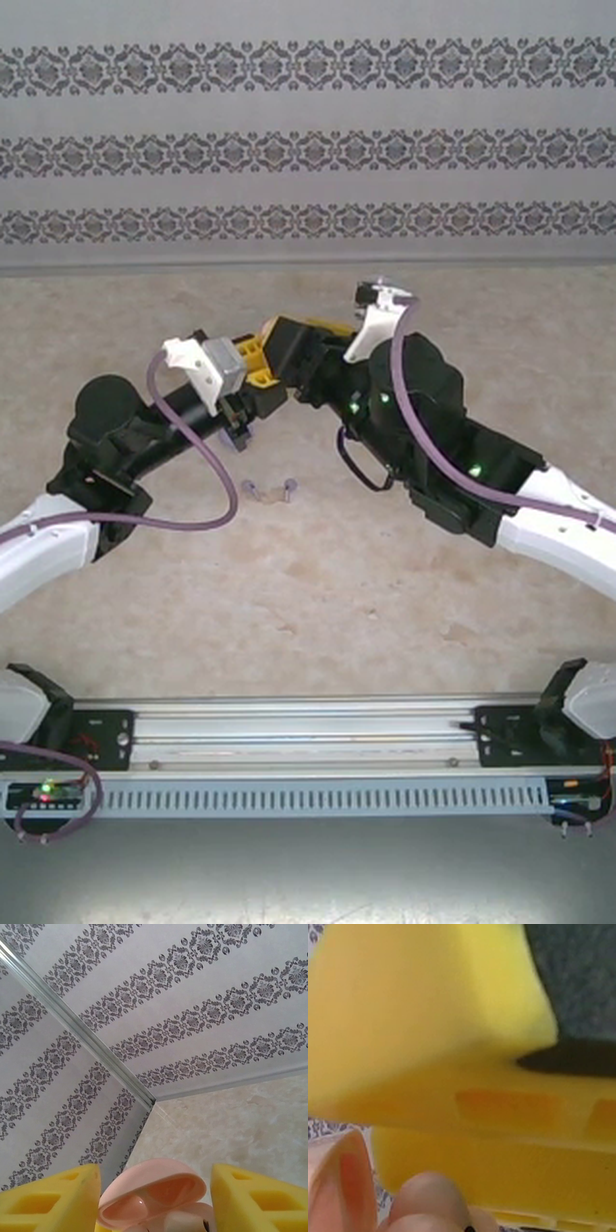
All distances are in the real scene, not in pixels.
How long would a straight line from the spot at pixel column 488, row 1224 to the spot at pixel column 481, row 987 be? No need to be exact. The distance from the spot at pixel column 488, row 1224 to the spot at pixel column 481, row 987 is 6 cm.
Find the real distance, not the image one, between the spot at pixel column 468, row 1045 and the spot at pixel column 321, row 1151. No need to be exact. The straight-line distance between the spot at pixel column 468, row 1045 and the spot at pixel column 321, row 1151 is 4 cm.
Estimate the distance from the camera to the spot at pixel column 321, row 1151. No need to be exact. Measured from the camera, the spot at pixel column 321, row 1151 is 7 cm away.
